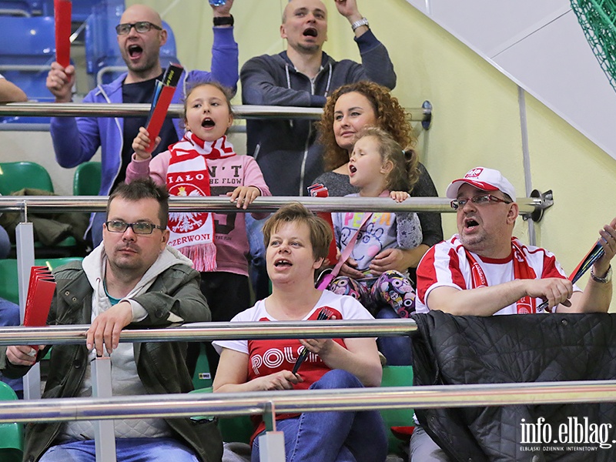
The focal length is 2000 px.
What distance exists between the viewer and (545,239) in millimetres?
6372

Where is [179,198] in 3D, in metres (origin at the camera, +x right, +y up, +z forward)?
(-0.36, 0.09, 5.62)

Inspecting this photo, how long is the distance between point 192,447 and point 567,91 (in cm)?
194

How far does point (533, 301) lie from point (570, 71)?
1.09m

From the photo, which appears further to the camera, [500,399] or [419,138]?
[419,138]

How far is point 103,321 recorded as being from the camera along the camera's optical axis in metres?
3.98

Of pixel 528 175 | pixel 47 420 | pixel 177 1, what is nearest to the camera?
pixel 47 420

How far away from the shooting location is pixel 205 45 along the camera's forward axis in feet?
33.6

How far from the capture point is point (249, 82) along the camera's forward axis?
25.6 feet

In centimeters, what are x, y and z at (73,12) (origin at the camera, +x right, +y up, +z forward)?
(-125, 117, 1067)

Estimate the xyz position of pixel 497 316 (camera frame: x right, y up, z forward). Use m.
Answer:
(0.44, -0.20, 4.66)

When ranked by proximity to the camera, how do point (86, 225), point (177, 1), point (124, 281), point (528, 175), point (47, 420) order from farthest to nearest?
point (177, 1) → point (86, 225) → point (528, 175) → point (124, 281) → point (47, 420)

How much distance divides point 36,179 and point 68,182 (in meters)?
0.56

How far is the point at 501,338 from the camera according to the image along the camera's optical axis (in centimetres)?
459

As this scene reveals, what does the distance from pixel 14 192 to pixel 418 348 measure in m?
3.42

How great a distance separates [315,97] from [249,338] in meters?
3.63

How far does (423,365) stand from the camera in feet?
14.7

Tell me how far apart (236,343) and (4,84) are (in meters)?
2.03

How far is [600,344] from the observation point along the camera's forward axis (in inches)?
185

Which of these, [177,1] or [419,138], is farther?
[177,1]

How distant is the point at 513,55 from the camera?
6586mm

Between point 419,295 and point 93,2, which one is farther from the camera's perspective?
point 93,2

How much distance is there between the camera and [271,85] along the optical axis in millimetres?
7698
